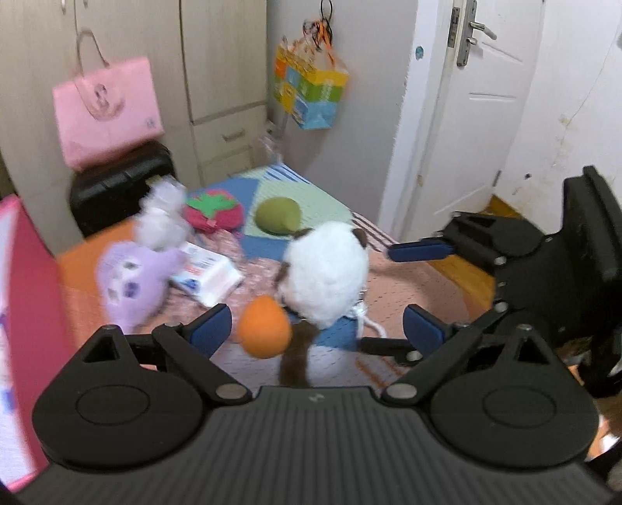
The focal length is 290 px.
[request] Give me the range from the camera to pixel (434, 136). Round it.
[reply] 77cm
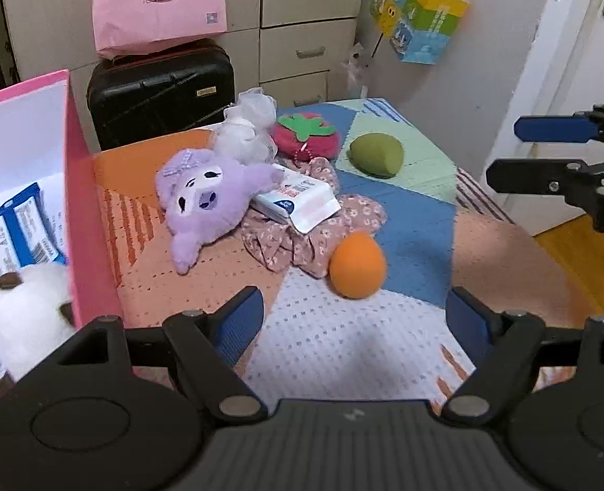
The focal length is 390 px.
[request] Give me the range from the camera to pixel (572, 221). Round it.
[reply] 125cm
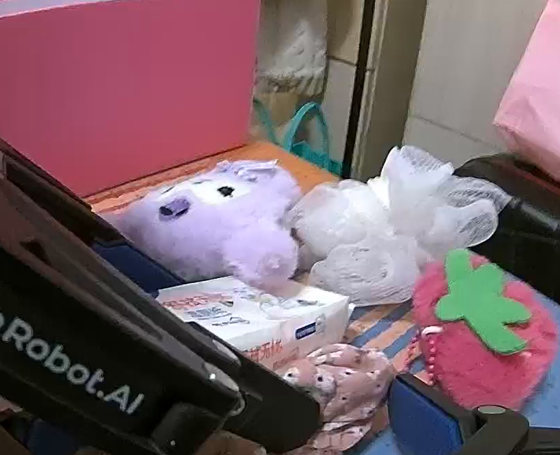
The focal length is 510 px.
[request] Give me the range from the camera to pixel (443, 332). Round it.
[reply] 17cm
